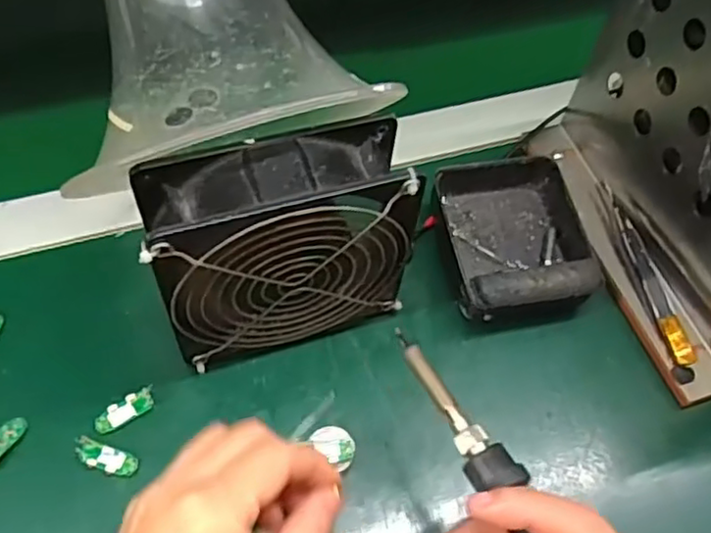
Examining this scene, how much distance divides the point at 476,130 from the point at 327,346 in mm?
200

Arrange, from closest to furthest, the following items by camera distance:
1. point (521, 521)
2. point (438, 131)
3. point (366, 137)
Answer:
point (521, 521) < point (366, 137) < point (438, 131)

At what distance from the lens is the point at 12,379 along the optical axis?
35.2 cm

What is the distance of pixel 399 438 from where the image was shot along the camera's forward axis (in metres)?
0.346

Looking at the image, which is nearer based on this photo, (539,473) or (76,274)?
(539,473)

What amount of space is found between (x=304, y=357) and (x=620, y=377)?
0.177 metres

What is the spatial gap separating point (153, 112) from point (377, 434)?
19.1 centimetres

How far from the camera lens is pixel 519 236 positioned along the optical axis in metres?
0.416

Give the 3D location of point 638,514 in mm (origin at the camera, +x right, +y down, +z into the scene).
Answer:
(143, 125, 339)

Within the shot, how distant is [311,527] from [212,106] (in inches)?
6.90

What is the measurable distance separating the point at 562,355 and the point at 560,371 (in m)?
0.011

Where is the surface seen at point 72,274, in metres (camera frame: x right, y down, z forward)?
(-0.163, 0.005, 0.388)

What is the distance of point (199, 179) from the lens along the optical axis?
0.291 meters

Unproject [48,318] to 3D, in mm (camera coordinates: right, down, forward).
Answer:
(-170, 29, 372)

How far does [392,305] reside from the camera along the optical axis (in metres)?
0.378

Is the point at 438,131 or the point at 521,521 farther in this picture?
the point at 438,131

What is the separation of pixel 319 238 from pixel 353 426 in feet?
0.353

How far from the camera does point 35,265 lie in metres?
0.391

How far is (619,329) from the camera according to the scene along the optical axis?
0.393 m

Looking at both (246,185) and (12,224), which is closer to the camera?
(246,185)

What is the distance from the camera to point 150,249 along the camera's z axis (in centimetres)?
26.4

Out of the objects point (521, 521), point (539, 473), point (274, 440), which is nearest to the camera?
point (521, 521)

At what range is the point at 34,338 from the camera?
366mm
